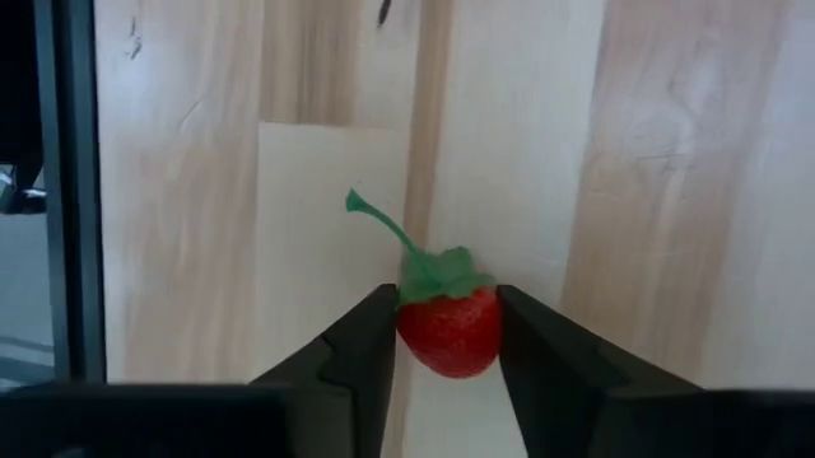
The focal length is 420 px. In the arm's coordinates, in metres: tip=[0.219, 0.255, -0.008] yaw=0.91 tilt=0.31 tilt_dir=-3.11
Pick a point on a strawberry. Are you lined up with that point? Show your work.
Strawberry: at (448, 319)
Spot straight below the gripper: (447, 302)
Error right in the picture ≈ 0.002 m
Error up in the picture ≈ -0.001 m
Picture right, in the arm's axes = (cos(yaw), sin(yaw)) = (cos(0.91), sin(0.91)) = (0.614, 0.790)
Picture up, in the arm's axes = (-sin(yaw), cos(yaw)) = (-0.790, 0.614)
Move = error right × picture right + error up × picture up = 0.002 × (0.614, 0.790) + (-0.001) × (-0.790, 0.614) = (0.002, 0.001) m
Target = tip + move = (0.219, 0.255) + (0.002, 0.001) = (0.221, 0.256) m
Length of the move = √(0.002² + 0.001²) = 0.002 m
Lined up (within 0.02 m)? 0.002 < 0.02, so yes
